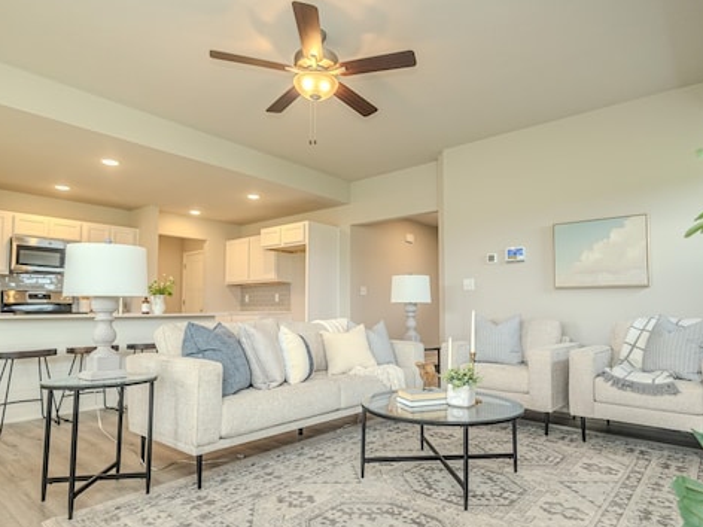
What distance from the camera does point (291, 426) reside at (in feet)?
9.30

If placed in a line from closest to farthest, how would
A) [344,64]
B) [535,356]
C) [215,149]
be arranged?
[344,64] → [535,356] → [215,149]

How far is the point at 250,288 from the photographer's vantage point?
8.08m

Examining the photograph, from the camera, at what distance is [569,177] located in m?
4.31

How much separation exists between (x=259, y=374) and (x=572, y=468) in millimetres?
2010

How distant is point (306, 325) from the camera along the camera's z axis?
12.5 ft

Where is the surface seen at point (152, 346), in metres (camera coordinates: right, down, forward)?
(-2.04, 0.86, 4.75)

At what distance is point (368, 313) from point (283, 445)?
12.3 ft

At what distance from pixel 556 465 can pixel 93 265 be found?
2.88 m

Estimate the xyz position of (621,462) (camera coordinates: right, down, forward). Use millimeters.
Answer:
(1693, 1245, 2761)

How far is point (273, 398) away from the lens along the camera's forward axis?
9.03ft

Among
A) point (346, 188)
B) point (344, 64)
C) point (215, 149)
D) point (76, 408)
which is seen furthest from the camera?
point (346, 188)

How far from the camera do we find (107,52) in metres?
3.33

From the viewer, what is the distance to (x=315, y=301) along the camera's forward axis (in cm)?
612

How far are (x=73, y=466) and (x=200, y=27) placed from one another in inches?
104

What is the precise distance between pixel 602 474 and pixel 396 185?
4.21 metres

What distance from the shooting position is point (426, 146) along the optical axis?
5.14m

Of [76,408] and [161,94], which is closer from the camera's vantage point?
[76,408]

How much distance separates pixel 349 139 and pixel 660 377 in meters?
3.53

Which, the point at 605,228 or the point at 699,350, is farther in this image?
the point at 605,228

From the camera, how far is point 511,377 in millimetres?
3605

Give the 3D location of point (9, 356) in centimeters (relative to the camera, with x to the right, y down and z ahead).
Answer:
(-269, 74, 367)
